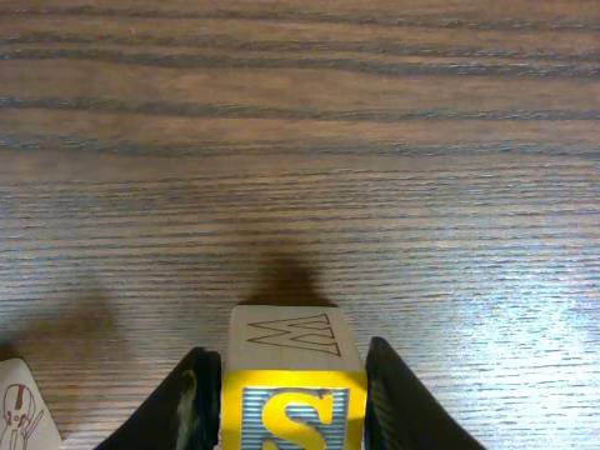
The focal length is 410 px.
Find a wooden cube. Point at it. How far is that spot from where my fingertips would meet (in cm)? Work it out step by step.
Where the fingertips would meet: pixel (274, 369), depth ≈ 9.5 cm
Wooden cube: pixel (295, 375), depth ≈ 7.6 cm
Ahead = object depth - fingertip depth = 7.6 - 9.5 = -1.9 cm
Right of the fingertips ≈ 0.4 cm
Down from the fingertips ≈ -0.6 cm
Straight-line distance = sqrt(ahead^2 + right^2 + down^2) = sqrt((-1.9)^2 + 0.4^2 + (-0.6)^2) = 2.0 cm
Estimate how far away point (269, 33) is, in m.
0.096
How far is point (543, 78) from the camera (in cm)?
10.0
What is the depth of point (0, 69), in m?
0.097
